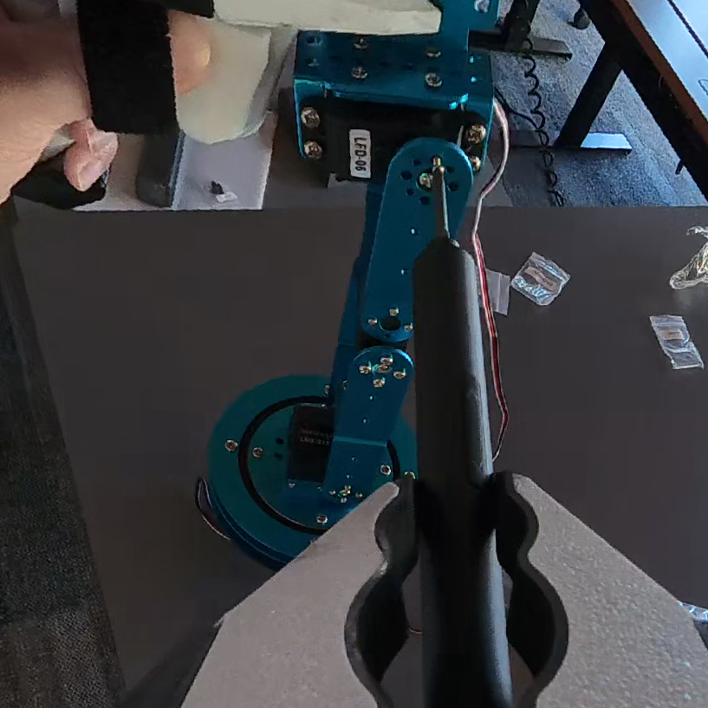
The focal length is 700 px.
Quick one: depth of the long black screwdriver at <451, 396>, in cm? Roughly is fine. The long black screwdriver at <451, 396> sits about 16 cm away.
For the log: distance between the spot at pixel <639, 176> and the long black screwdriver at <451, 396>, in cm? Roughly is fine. ~292 cm
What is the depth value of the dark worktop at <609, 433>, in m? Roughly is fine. Roughly 0.56 m from the viewpoint.
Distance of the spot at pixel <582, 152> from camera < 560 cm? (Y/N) Y
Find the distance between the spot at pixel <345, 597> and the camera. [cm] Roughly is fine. Estimated at 9 cm.
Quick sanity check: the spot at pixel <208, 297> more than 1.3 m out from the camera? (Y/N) N
